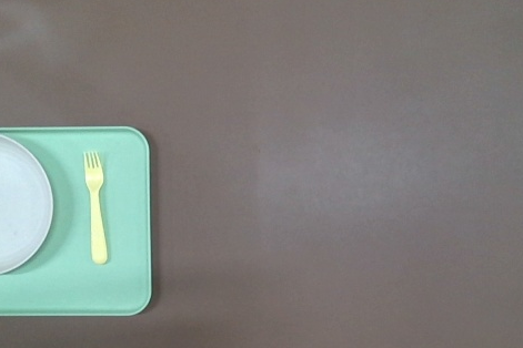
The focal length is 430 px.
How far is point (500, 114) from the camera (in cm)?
59.7
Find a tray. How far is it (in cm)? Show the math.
Location: (121, 288)
Endpoints: (27, 127), (28, 314)
Span in pixels = √((28 − 27)² + (314 − 127)²) = 187 px
True span ≈ 26.7 cm
Depth = focal length × true span ÷ span in pixels = 430 × 26.7 ÷ 187 = 61.4 cm
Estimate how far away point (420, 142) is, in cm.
60.0
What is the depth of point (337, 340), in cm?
61.2
